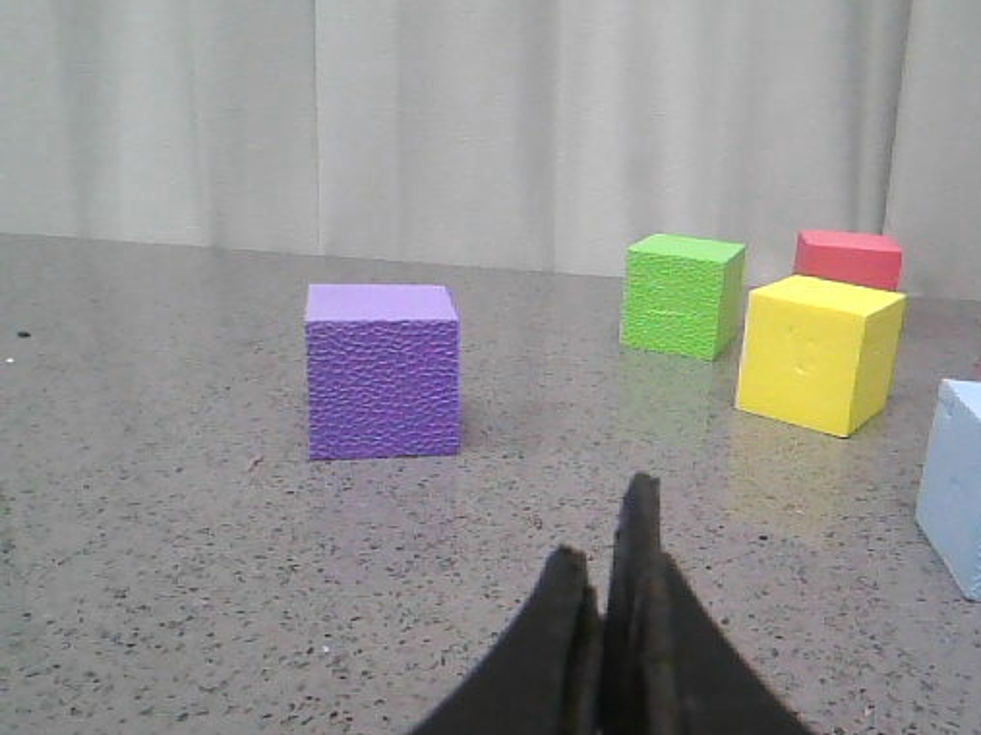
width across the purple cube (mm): 58
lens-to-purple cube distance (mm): 382
